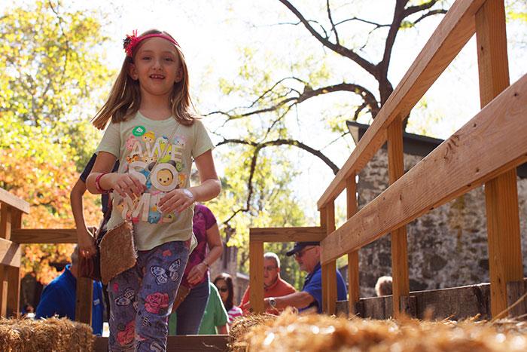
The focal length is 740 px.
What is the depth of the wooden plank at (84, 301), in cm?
516.8
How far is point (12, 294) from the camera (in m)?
5.160
